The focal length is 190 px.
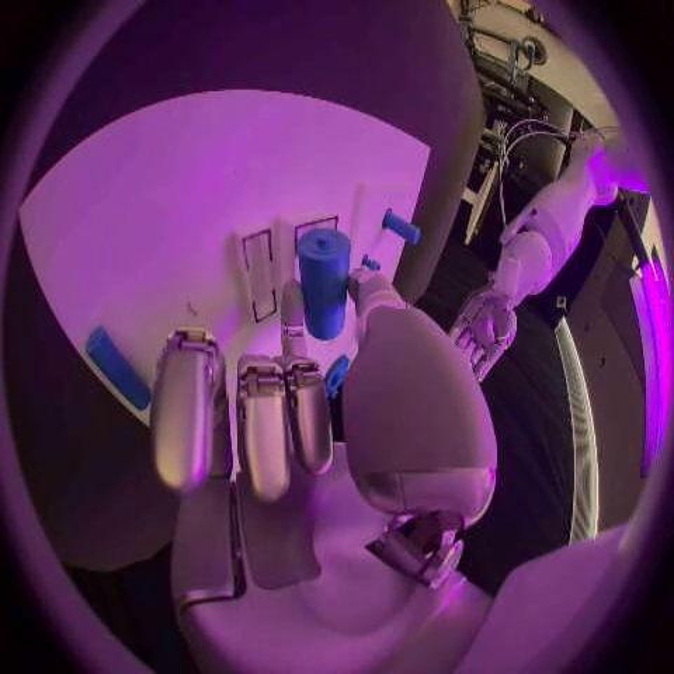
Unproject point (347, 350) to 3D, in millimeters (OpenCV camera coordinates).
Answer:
(27, 21, 346)

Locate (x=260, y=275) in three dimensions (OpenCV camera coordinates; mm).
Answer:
(-50, -33, 122)

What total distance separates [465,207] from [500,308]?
1.532 meters

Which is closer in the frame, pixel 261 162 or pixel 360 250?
pixel 261 162

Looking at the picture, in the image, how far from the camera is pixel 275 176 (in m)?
0.101

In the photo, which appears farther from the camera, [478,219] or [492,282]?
[478,219]

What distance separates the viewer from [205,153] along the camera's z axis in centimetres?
6.5

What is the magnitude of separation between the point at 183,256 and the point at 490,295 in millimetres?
407

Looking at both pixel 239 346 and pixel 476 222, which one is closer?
pixel 239 346

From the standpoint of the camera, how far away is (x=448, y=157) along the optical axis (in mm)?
272

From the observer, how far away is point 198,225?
8.3 cm

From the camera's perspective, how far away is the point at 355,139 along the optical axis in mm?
124

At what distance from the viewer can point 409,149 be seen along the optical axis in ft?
0.584

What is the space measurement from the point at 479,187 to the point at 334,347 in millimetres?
1640

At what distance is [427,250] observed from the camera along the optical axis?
0.451 meters

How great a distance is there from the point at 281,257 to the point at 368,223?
0.114m

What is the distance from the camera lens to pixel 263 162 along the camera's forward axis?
0.296 ft
